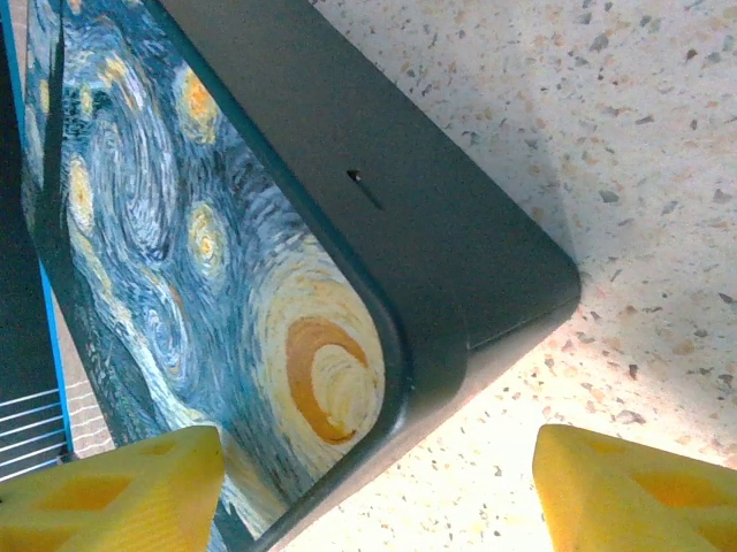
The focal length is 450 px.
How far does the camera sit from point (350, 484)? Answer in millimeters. 78 mm.
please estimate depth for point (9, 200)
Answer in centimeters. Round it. 51 cm.
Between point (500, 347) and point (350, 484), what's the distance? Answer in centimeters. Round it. 3 cm.
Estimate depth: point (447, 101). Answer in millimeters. 131 mm.
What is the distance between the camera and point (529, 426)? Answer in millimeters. 128 mm.
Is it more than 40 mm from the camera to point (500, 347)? Yes.
